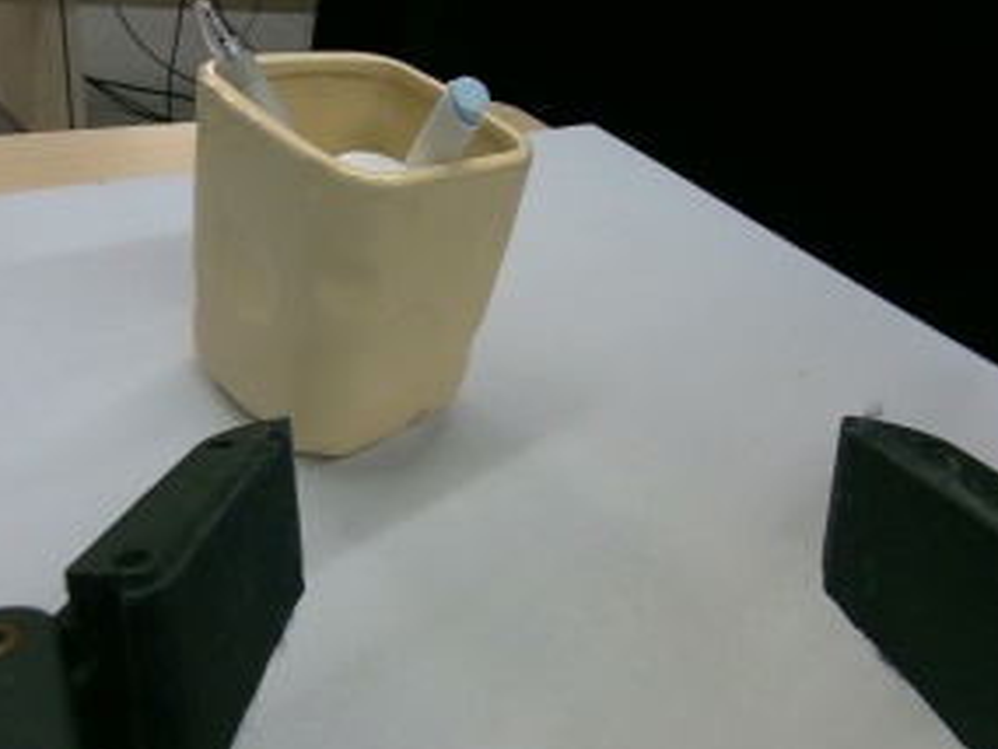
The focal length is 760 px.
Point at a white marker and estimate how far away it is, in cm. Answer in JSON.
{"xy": [456, 120], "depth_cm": 20.0}
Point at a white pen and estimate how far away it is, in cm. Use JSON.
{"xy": [239, 68], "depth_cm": 21.7}
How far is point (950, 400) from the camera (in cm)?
43.6
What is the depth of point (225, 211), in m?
0.226
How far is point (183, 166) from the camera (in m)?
0.440
